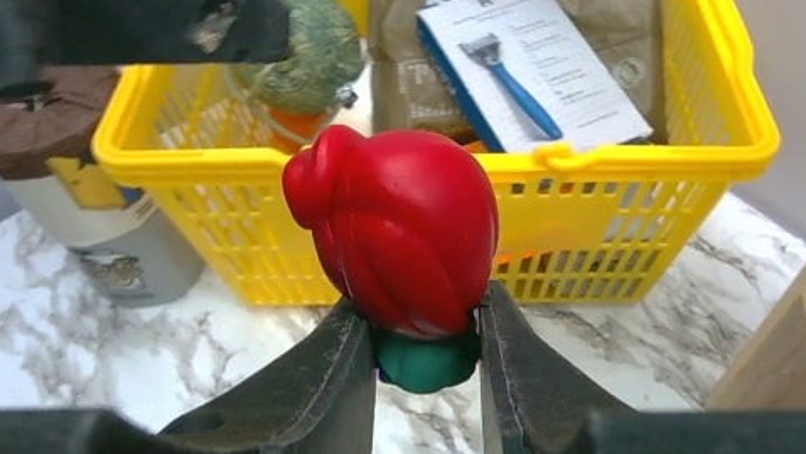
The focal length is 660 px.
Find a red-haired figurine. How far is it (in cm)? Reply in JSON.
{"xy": [398, 210], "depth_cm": 10.7}
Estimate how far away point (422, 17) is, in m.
0.562
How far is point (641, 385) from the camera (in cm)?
57.9
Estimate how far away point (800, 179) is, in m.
0.652
